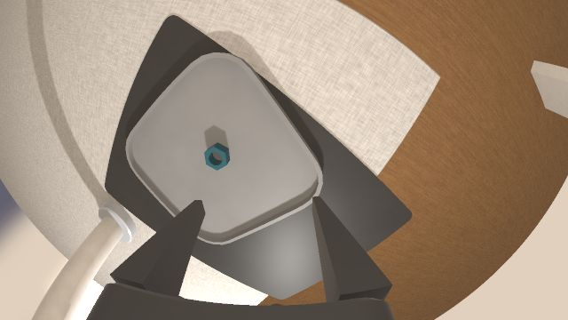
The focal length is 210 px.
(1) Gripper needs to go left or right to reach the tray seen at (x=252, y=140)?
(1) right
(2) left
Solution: 2
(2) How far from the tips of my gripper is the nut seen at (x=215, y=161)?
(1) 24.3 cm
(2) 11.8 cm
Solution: 2
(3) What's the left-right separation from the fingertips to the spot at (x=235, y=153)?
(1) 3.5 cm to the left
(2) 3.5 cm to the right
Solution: 1
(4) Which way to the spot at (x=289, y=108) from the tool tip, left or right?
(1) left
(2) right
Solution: 2
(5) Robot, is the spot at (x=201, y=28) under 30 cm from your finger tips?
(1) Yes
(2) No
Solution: 1
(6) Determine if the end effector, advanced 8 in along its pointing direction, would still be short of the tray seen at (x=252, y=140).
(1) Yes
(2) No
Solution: 2
